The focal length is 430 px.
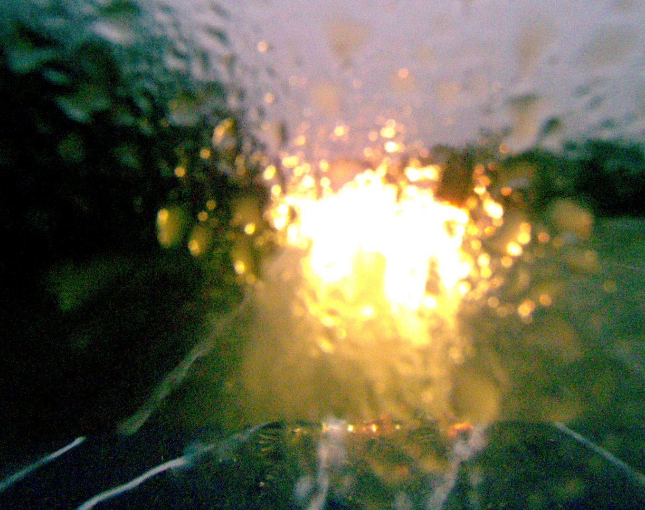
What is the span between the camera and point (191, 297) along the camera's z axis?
818cm

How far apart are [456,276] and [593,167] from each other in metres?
33.5

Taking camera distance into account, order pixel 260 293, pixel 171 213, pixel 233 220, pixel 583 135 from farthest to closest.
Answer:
pixel 583 135 > pixel 233 220 > pixel 171 213 > pixel 260 293

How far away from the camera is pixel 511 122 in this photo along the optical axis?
52021mm

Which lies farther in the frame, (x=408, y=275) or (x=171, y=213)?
(x=171, y=213)

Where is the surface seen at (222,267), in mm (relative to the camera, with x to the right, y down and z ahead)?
(-2568, 291, 11225)

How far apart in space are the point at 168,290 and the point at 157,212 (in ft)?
21.9

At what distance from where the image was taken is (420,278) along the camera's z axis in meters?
9.31

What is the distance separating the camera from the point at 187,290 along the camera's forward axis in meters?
8.82

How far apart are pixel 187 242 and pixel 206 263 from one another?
7320 millimetres

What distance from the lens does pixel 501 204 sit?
42.4 metres

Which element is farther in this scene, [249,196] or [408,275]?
[249,196]

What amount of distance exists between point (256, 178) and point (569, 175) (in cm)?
3123

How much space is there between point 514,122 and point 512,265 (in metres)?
48.7

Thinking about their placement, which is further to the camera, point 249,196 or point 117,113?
point 249,196

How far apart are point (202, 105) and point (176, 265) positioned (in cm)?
1336

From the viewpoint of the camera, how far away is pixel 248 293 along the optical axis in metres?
8.01

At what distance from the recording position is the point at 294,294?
760 centimetres

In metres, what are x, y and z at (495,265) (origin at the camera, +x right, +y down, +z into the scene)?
(4.23, 0.24, 10.57)

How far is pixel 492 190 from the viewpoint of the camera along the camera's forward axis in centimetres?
4571

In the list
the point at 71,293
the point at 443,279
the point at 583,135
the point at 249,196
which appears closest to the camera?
the point at 443,279

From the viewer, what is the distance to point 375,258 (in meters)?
12.0

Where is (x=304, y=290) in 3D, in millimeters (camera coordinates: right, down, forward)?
(-331, 597, 7833)
